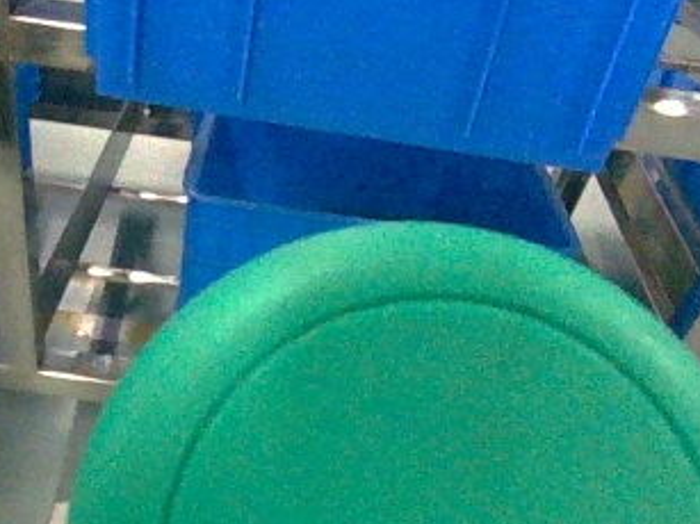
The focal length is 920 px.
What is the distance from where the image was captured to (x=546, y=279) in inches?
2.72

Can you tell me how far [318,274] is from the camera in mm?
67

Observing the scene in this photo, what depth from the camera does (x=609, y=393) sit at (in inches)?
2.73

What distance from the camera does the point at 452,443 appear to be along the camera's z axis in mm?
68

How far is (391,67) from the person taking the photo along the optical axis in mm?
551

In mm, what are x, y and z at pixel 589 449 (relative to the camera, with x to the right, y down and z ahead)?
(17, 14, 69)

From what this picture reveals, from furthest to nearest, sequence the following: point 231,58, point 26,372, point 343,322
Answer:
point 26,372
point 231,58
point 343,322

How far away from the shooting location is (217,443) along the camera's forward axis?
0.212ft

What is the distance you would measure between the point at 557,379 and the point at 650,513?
0.040ft

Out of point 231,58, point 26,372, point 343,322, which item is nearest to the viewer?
point 343,322

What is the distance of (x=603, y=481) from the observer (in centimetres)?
6.9

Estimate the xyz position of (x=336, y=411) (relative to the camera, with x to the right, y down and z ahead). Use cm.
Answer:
(-0.1, 1.1, 6.7)

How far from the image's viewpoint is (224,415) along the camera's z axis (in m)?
0.07

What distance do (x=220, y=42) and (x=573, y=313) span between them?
496mm

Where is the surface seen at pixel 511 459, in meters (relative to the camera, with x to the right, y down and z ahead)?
(0.012, 0.015, 0.069)

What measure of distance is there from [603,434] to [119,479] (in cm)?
3.6

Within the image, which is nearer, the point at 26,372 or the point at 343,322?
the point at 343,322

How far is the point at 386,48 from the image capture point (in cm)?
54.4

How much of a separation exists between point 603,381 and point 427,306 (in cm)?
1.4

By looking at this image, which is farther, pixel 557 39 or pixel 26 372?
pixel 26 372

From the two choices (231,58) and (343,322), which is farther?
(231,58)
